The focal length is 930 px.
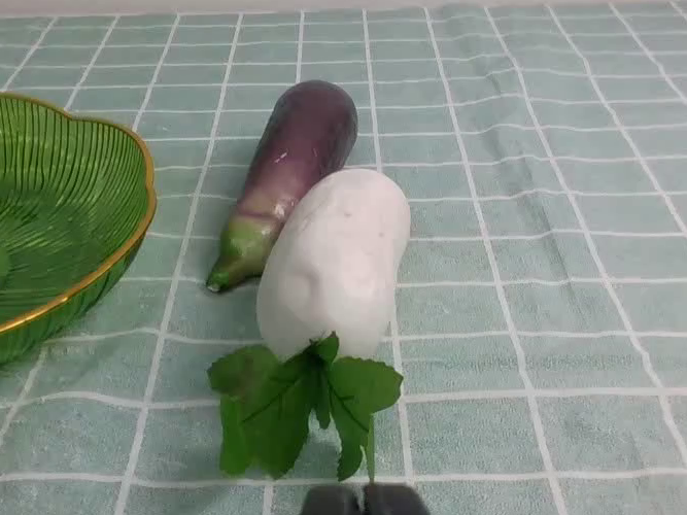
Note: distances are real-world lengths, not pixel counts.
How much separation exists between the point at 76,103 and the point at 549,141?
0.293 metres

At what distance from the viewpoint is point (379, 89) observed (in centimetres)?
60.6

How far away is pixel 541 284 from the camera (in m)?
0.412

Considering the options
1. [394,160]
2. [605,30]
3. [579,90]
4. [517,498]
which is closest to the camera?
[517,498]

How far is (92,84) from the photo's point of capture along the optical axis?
0.624m

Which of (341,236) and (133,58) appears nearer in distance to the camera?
(341,236)

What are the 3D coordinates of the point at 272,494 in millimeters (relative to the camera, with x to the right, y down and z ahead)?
(-24, 79, 305)

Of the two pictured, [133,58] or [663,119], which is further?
[133,58]

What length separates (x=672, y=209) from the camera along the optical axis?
46.9 centimetres

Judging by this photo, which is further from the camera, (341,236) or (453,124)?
(453,124)

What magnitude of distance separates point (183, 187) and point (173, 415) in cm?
18.2

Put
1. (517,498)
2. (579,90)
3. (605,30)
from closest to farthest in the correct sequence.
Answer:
(517,498) → (579,90) → (605,30)

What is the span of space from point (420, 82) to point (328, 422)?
33.9 cm

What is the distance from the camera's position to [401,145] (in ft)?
1.758

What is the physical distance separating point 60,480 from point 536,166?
0.308m

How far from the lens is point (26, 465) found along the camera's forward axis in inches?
12.45

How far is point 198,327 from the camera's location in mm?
386

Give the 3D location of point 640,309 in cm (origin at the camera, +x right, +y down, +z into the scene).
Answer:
(12.5, 2.2, 39.5)

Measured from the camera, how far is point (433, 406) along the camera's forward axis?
342 mm

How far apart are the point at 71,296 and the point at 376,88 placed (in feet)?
1.036

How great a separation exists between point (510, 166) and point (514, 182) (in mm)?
17

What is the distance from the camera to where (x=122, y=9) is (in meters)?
0.754

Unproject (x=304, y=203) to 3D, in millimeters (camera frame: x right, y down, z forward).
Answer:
(-16, -21, 372)
